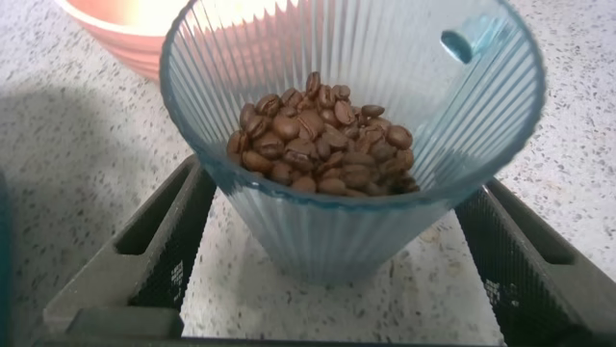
What depth would a depth sensor at the camera report for the point at (45, 282)? 14.9 cm
How much more distant than the point at (474, 123) is the point at (141, 173)? 8.9 cm
Estimate how far from the lens the point at (214, 107) is. 10.2 cm
Depth reading at the point at (183, 225)? 8.9 cm
How much more distant from the viewpoint is the point at (602, 211) than the point at (301, 184)? 6.1 cm
Estimate the distance that separates the point at (141, 173) and the point at (45, 282). 6.8 cm
